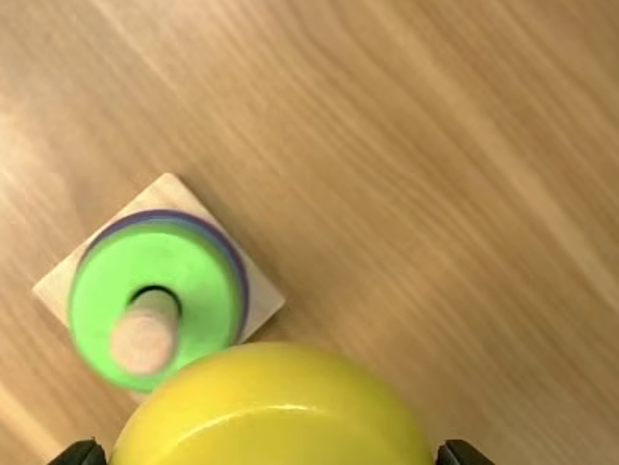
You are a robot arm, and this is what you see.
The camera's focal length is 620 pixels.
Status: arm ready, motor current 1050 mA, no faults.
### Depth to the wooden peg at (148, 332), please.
5.8 inches

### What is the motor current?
1050 mA

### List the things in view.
Stacking toy, yellow rounded object, gripper tips, wooden surface

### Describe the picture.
A gripper holds a shiny yellow rounded object near a wooden stacking toy with a green ring on its peg, all above a wood-grain surface.

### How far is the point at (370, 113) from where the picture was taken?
12.9 inches

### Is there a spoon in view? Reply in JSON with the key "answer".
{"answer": "no"}

